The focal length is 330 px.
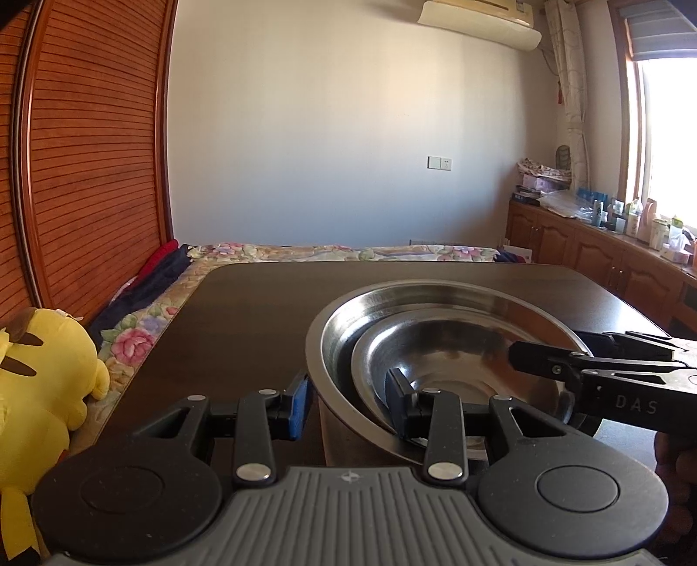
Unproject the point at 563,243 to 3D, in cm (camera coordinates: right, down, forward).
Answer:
(124.5, -34.4, 158.9)

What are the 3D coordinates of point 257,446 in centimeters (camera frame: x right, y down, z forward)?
(-2.2, 3.4, 6.8)

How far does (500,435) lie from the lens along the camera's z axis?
74mm

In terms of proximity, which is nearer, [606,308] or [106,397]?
[606,308]

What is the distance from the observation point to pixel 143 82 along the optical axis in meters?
0.761

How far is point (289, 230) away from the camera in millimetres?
2159

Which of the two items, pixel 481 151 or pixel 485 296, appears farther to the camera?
pixel 481 151

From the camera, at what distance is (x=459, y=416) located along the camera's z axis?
8.2 centimetres

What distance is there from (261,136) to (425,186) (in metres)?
1.161

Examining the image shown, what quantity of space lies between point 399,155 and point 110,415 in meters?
2.157

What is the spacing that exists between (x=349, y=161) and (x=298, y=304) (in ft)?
6.121

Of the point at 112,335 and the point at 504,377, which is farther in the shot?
the point at 112,335

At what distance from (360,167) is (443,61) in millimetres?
1006

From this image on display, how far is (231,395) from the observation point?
0.234 m

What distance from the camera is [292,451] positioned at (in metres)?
0.184

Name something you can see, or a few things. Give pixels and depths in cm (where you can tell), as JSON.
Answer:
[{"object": "smaller steel bowl", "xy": [453, 362], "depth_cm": 21.3}, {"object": "large steel bowl", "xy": [331, 344], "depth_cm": 17.4}, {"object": "yellow plush toy", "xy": [39, 392]}, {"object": "dark wooden table", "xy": [244, 314], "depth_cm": 35.2}]

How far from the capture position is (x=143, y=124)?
847 millimetres

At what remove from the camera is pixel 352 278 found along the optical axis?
1.495 ft
